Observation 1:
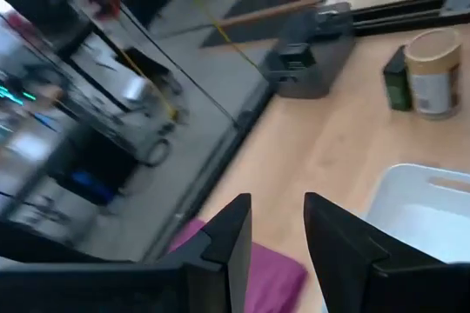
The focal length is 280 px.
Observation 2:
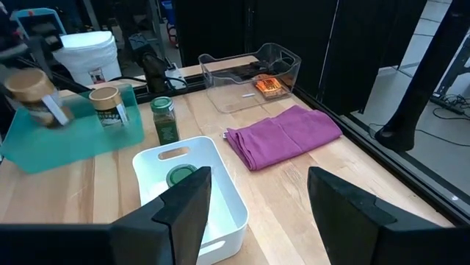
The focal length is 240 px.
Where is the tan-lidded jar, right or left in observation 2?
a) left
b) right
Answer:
a
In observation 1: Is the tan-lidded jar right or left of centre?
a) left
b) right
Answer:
b
